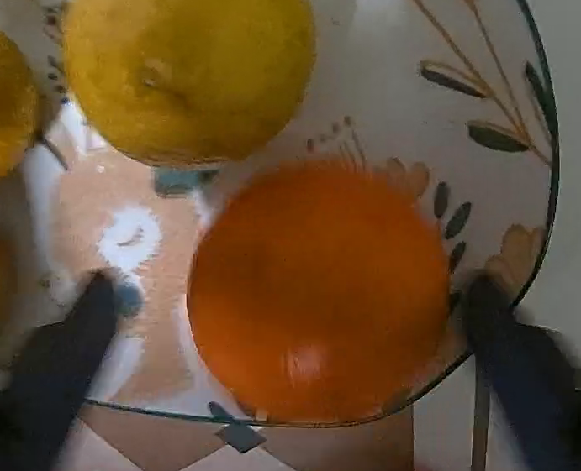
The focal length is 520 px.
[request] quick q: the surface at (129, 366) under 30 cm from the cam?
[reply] yes
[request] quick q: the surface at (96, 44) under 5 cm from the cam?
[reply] no
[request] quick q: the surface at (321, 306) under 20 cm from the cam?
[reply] yes
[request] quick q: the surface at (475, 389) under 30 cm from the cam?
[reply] yes
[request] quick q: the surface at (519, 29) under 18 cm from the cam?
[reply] yes
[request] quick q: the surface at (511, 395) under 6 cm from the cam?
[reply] no
